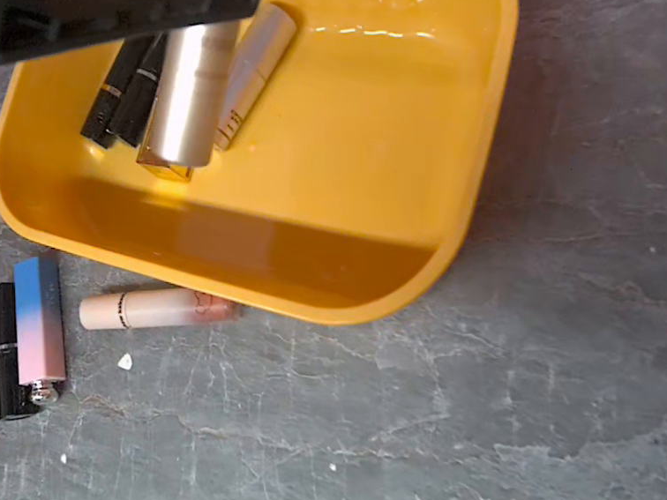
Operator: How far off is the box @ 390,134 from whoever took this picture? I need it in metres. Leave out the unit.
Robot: 0.308
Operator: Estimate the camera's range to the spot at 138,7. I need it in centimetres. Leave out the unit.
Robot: 14.2
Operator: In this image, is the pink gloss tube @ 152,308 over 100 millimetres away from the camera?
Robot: Yes
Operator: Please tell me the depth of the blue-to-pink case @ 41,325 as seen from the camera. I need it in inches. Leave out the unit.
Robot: 12.4
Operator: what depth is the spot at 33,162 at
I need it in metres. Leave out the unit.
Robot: 0.312
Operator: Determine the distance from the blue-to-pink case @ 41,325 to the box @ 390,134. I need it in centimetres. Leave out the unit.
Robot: 21.4
